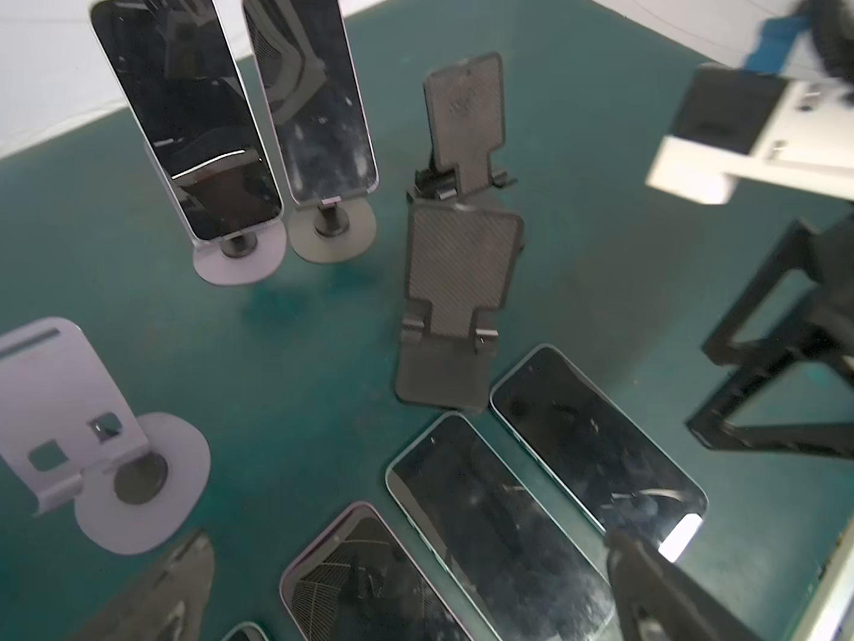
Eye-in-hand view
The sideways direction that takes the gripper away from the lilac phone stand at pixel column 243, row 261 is right.
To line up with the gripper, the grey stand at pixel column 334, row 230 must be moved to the right in this image.
